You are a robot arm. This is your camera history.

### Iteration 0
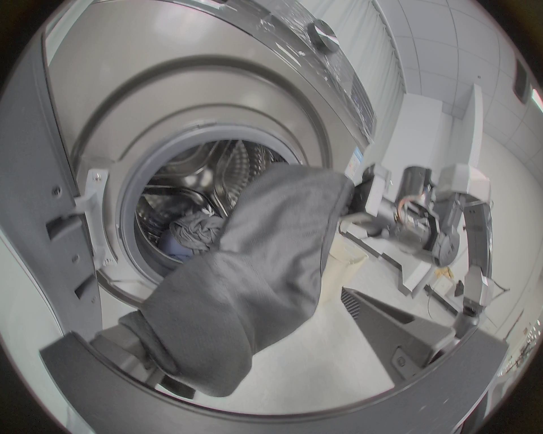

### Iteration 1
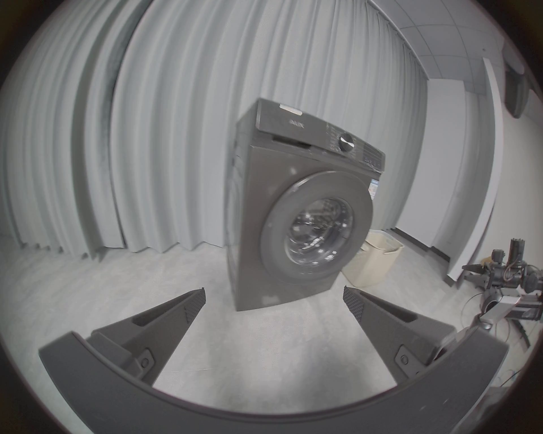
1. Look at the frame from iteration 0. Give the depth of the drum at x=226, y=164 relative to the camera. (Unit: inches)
17 inches.
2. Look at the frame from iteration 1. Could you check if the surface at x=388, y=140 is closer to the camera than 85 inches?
Yes.
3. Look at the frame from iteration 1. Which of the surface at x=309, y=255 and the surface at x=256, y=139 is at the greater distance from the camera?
The surface at x=309, y=255.
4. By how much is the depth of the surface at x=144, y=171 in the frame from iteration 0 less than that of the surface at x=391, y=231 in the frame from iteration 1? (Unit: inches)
76 inches.
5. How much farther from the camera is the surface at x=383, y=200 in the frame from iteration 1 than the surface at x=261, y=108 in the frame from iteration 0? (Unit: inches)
57 inches.
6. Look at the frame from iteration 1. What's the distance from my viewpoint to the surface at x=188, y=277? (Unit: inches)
30 inches.
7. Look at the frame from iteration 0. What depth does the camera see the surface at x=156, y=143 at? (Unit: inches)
5 inches.
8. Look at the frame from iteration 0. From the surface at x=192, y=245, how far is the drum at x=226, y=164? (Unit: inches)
10 inches.
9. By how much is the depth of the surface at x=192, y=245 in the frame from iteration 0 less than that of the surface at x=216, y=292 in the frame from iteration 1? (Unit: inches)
15 inches.
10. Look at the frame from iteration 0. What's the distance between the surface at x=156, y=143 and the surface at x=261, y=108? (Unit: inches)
5 inches.
